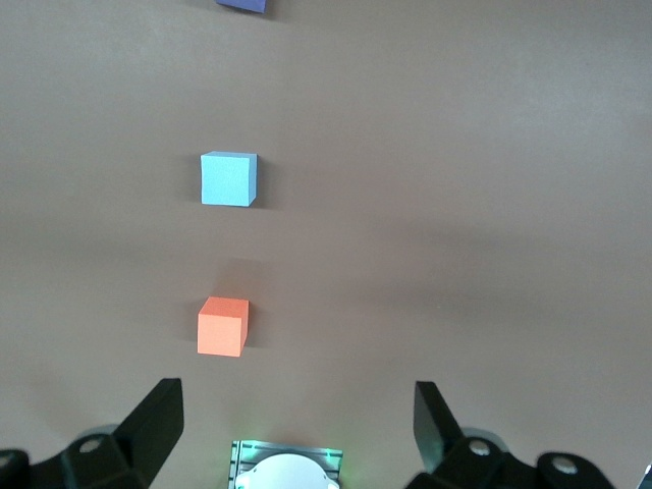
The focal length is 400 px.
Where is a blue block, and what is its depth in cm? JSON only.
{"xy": [227, 172], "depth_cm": 47.7}
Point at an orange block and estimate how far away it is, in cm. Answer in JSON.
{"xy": [222, 320], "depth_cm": 54.4}
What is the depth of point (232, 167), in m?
0.47
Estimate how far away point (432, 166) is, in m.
0.54
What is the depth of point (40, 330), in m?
0.60
